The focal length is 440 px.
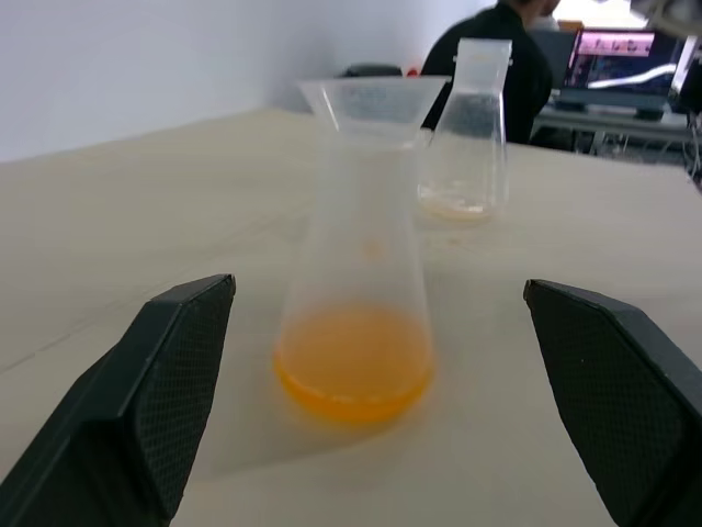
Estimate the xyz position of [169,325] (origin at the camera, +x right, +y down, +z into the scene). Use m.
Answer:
(-0.028, 0.009, 0.067)

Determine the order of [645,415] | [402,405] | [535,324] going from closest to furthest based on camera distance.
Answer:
1. [645,415]
2. [535,324]
3. [402,405]

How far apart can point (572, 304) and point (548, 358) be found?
1.3 cm

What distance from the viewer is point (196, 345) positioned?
7.7cm

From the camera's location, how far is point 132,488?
62 millimetres

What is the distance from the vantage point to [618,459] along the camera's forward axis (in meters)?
0.068

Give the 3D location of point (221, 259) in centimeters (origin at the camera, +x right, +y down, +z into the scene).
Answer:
(-10.6, -0.4, 35.3)

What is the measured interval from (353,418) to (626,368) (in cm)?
15.2

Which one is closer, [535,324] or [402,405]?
[535,324]

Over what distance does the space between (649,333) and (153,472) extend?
8.1 centimetres

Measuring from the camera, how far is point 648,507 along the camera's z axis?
2.39 inches

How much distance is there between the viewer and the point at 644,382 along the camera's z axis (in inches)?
2.51

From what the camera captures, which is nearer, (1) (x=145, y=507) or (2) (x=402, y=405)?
(1) (x=145, y=507)

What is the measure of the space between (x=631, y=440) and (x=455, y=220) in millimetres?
359

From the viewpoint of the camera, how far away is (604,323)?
0.074m

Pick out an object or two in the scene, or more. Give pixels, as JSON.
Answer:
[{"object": "clear flask", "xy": [465, 136]}]

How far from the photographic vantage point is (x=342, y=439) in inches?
7.66

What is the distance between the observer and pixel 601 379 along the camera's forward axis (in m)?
0.072
